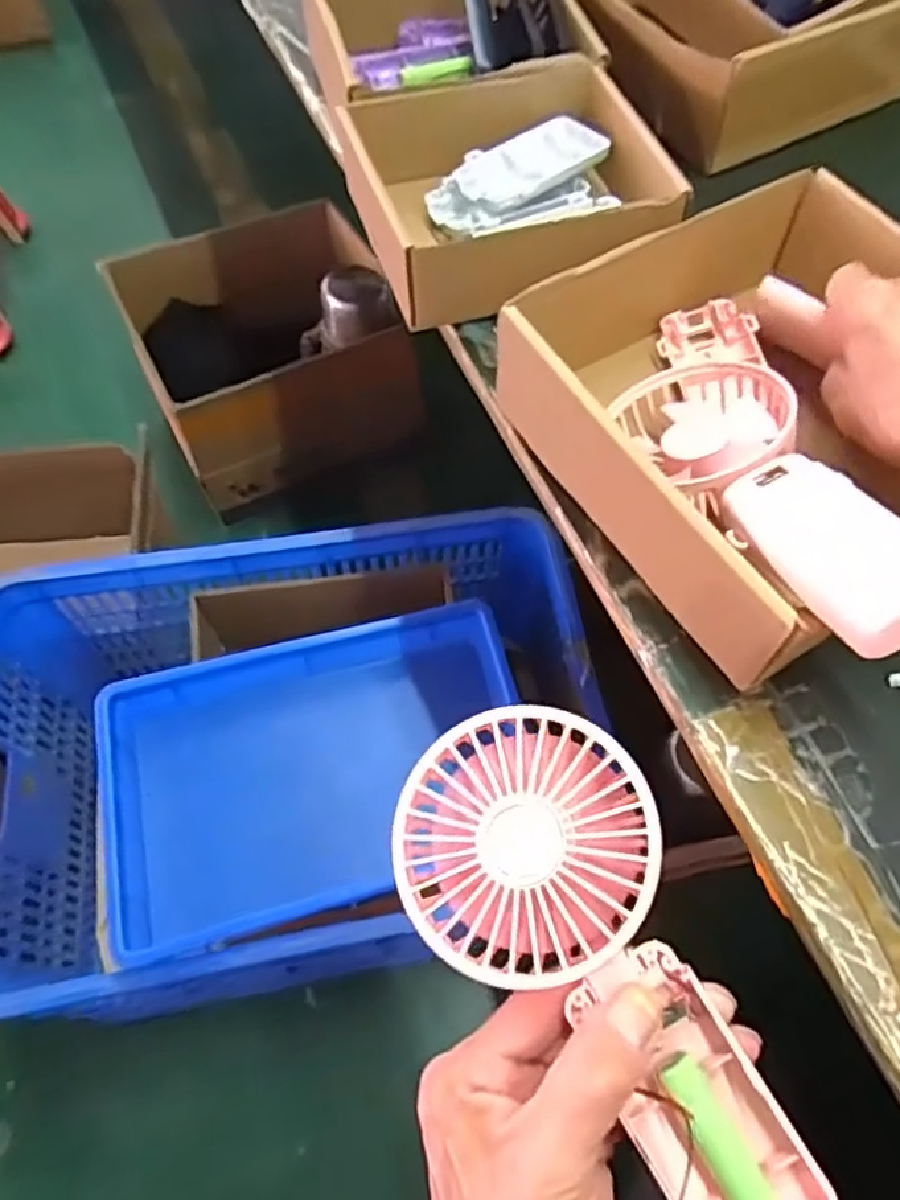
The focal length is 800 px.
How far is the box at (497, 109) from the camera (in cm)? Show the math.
Edge pixels: (371, 248), (645, 122)
Real size ≈ 17.8 cm
Size in pixels = sqrt((645 - 371)^2 + (248 - 122)^2) = 302 px
Depth = focal length * real size / size in pixels = 800 * 17.8 / 302 = 47.2 cm
